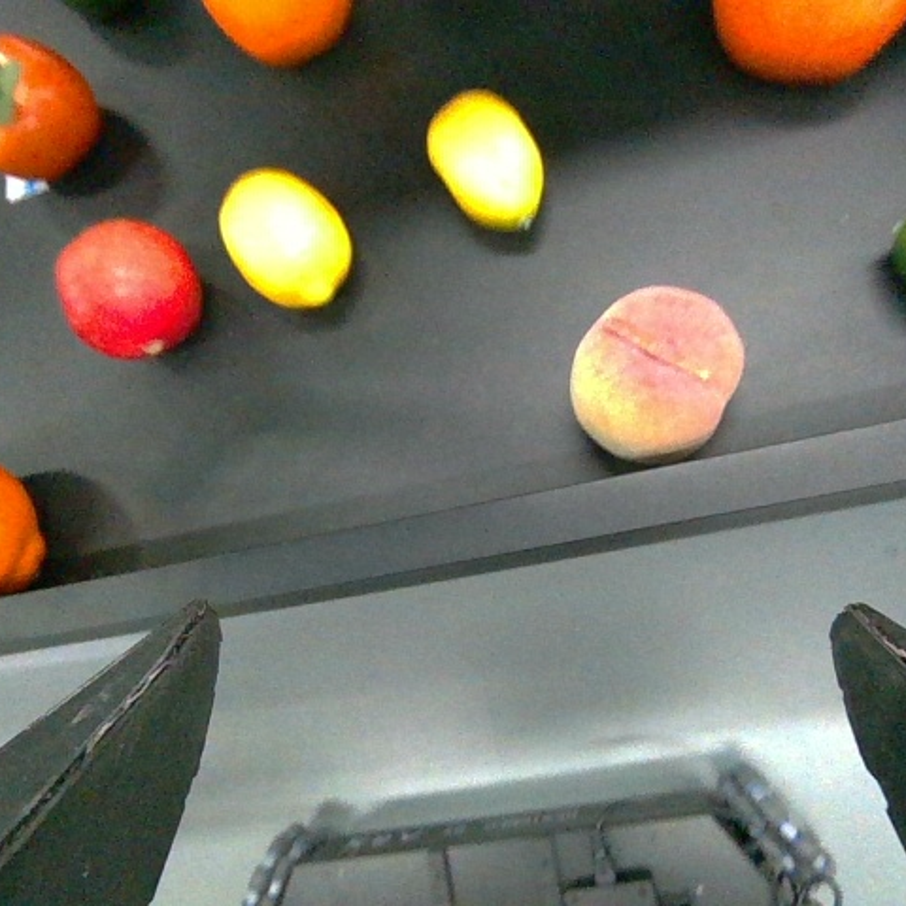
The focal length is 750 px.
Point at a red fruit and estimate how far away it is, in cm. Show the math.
Location: (129, 287)
Endpoints: (101, 224), (157, 356)
Apparent size = sqrt((157 - 101)^2 + (356 - 224)^2) = 143 px
Real size: about 7.8 cm
Distance = focal length * real size / apparent size = 750 * 7.8 / 143 = 40.9 cm
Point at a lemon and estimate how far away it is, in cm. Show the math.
Location: (487, 161)
Endpoints: (449, 100), (530, 225)
Apparent size = sqrt((530 - 449)^2 + (225 - 100)^2) = 149 px
Real size: about 8.5 cm
Distance = focal length * real size / apparent size = 750 * 8.5 / 149 = 42.8 cm
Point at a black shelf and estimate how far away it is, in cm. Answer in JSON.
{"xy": [421, 435], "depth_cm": 43.0}
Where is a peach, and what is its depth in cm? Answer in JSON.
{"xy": [657, 372], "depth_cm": 34.1}
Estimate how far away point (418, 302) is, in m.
0.44
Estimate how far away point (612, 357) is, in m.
0.35
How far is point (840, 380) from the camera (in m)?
0.38
